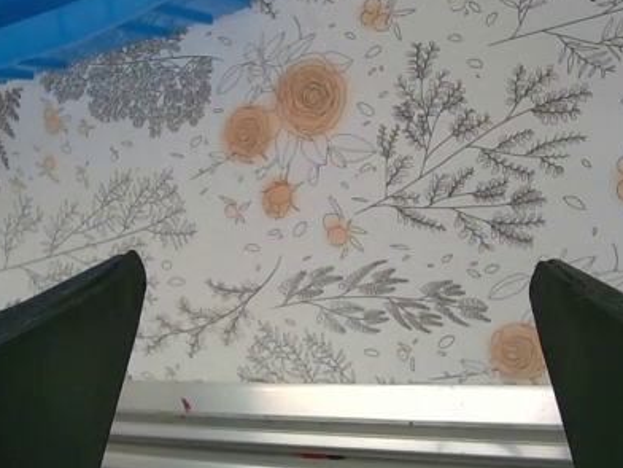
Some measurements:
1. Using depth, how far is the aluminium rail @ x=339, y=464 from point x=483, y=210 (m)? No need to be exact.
0.16 meters
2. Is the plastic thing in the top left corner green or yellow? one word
Blue
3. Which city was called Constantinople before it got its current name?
Istanbul was formerly called Constantinople.
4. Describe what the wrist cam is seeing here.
Two dark gripper fingers come in from the left and right over a pale surface printed with orange roses and grey leafy sprigs. A blue plastic object pokes in at the top left, and a silver metal rail runs along the bottom.
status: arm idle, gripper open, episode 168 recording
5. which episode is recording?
Episode 168
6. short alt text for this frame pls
Gripper over a floral-print surface
